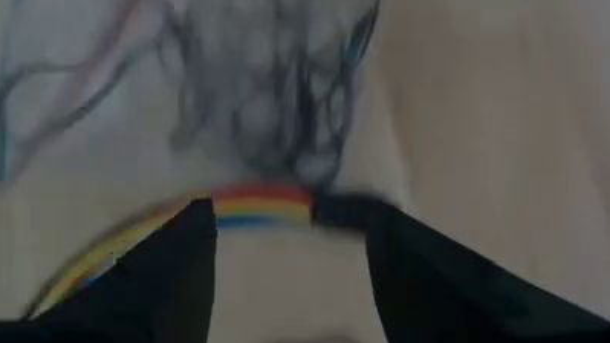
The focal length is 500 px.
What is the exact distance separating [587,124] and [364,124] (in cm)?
10.7

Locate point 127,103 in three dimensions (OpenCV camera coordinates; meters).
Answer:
(-0.085, -0.033, 0.227)

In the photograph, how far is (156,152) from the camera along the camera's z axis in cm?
22.5

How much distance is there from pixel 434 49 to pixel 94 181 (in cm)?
17.6

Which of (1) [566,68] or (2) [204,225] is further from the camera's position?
(1) [566,68]

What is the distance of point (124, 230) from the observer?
21.6 centimetres

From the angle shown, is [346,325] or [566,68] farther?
[566,68]

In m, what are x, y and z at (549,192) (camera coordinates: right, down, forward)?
(0.111, 0.009, 0.245)

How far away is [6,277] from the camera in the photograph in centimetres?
20.7

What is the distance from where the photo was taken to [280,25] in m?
0.244

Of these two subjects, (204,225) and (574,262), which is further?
(574,262)

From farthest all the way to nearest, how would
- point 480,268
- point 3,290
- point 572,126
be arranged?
point 572,126, point 3,290, point 480,268

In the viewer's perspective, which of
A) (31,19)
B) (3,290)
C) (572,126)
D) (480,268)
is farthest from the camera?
(572,126)

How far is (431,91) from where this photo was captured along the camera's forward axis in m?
0.247

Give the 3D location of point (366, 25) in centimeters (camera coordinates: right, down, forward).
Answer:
(3.0, -7.3, 24.9)

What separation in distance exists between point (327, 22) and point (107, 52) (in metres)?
0.111

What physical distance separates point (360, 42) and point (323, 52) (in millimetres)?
19

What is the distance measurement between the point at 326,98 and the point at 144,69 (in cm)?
8.9

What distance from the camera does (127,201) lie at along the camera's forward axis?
8.63 inches

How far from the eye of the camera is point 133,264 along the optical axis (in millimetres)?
72

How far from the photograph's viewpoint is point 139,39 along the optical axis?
0.234 m

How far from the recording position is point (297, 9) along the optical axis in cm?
24.7

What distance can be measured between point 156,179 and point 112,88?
1.99 inches
